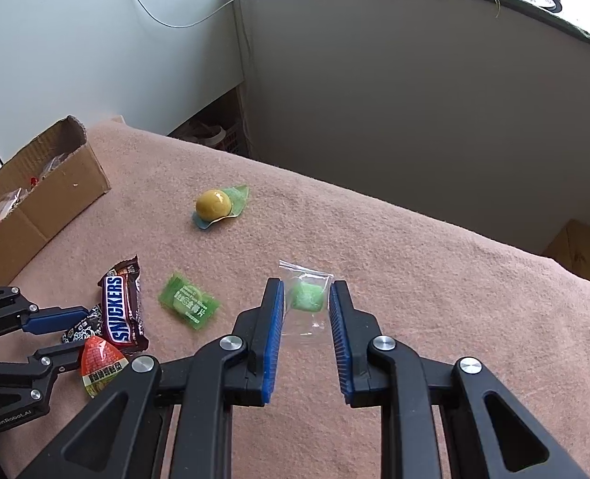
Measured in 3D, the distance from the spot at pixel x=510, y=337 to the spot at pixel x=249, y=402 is 17.8 centimeters.
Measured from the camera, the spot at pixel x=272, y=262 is 20.2 centimeters away.
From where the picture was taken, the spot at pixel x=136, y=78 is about 43.3 centimeters away.
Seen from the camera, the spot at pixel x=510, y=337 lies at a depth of 14.7 centimeters.
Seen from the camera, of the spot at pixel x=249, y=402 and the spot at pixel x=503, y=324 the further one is the spot at pixel x=503, y=324.
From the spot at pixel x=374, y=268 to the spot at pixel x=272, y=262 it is 7.1 centimeters.
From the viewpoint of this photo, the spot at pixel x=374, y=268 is 19.3 centimeters away.
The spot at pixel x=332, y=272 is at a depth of 19.4 centimeters.
